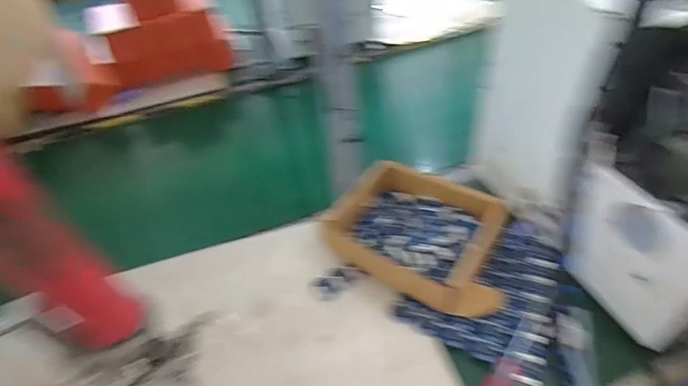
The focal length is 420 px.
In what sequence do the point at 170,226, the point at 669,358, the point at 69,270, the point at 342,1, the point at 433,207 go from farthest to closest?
the point at 170,226 > the point at 342,1 > the point at 433,207 > the point at 669,358 > the point at 69,270

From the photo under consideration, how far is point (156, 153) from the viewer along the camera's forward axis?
40.14 inches

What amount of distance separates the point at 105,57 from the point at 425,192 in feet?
2.562

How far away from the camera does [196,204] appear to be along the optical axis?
3.741 feet

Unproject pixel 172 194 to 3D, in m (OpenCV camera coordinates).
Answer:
(-0.436, 0.005, 1.078)

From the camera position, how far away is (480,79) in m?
0.948

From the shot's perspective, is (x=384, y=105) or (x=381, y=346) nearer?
(x=381, y=346)

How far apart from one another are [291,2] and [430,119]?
388 mm

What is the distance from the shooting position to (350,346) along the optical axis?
440 millimetres

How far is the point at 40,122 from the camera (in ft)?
2.911

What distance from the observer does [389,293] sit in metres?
0.477

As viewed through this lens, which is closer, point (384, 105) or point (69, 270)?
point (69, 270)

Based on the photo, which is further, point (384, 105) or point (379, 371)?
point (384, 105)

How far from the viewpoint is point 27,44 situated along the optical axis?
0.990 metres

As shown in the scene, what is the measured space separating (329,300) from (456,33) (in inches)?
27.24

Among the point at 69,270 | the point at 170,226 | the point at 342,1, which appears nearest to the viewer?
the point at 69,270

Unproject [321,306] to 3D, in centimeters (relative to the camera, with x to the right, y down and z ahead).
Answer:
(-2.5, 12.7, 47.1)

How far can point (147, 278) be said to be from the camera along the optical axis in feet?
1.538

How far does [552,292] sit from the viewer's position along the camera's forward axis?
1.473ft

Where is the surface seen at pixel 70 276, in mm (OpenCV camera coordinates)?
(-153, 46, 237)

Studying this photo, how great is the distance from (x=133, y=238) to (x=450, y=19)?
90.3 centimetres

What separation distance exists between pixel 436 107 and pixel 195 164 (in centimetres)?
62.9

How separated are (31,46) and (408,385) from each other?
44.82 inches
